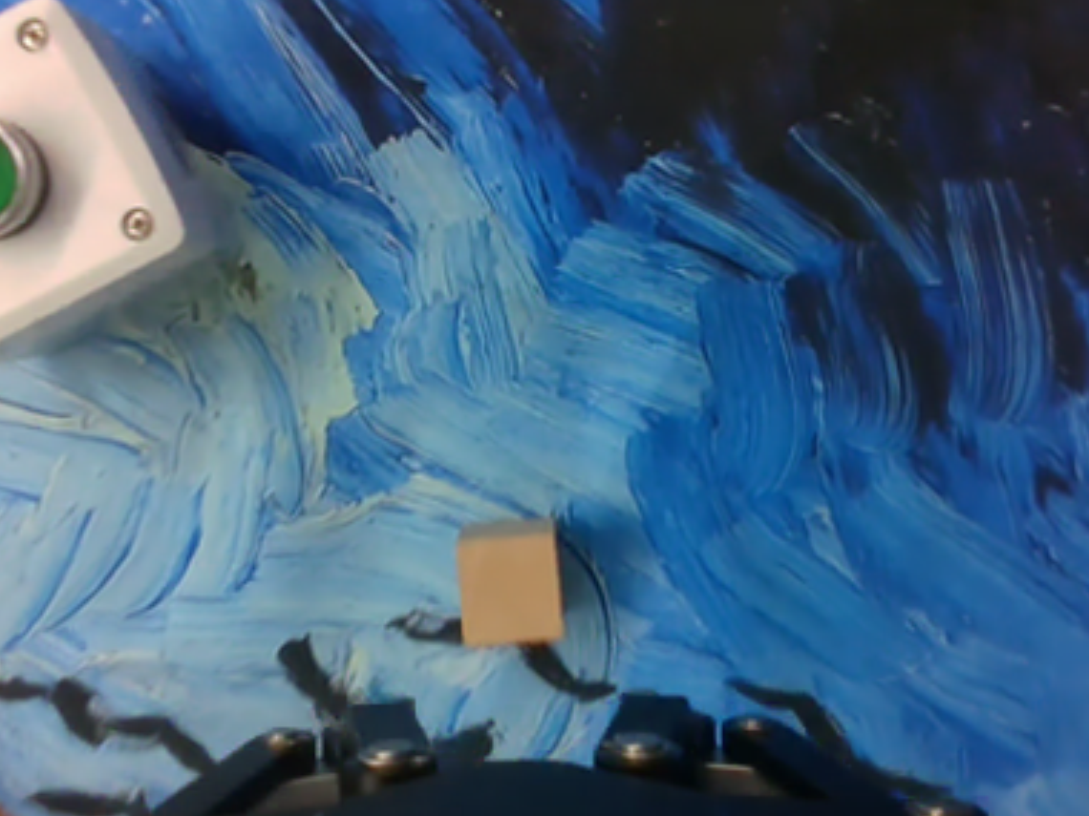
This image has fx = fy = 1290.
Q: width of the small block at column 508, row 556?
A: Roughly 2.8 cm.
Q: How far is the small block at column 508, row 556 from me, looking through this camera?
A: Roughly 36.2 cm.
